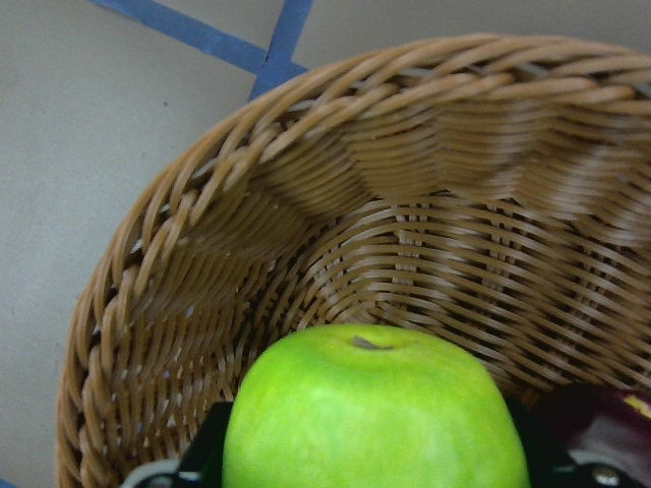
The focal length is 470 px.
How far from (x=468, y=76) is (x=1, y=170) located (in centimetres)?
19.5

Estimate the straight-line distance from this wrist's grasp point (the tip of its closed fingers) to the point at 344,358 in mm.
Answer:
33

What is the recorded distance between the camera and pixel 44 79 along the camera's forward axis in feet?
0.63

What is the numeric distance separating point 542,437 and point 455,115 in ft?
0.30

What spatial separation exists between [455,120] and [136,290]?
3.83 inches

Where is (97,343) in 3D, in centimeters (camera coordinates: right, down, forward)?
(-6.5, 2.8, 13.4)

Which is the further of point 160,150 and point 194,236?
point 160,150

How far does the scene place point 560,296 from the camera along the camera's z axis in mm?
174

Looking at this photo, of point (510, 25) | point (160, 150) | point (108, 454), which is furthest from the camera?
point (160, 150)

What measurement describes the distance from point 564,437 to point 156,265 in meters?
0.14

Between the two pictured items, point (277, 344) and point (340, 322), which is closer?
point (277, 344)

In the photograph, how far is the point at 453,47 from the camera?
112 millimetres

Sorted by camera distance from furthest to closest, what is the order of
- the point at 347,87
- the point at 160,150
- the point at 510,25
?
the point at 160,150 > the point at 510,25 > the point at 347,87

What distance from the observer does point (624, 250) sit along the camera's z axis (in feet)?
0.57

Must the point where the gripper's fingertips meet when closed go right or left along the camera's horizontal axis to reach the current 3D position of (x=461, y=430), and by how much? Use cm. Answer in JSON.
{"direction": "right", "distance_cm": 2.3}

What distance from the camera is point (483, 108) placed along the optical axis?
120 millimetres

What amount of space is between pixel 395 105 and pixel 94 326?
0.10 metres

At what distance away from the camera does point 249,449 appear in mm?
119

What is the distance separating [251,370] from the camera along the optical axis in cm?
14.7

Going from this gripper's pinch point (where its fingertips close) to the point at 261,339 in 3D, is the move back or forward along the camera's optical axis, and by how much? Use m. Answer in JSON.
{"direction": "forward", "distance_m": 0.028}

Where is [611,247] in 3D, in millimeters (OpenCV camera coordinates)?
(104, 1, 172)

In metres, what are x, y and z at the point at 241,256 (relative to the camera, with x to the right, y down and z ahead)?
(-0.029, 0.004, 0.160)

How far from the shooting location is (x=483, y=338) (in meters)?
0.18

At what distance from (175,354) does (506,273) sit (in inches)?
4.80

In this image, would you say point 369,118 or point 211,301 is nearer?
point 369,118

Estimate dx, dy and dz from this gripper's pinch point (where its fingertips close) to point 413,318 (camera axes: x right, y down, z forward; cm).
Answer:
(2.1, -2.9, 2.2)

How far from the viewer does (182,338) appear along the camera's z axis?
0.533ft
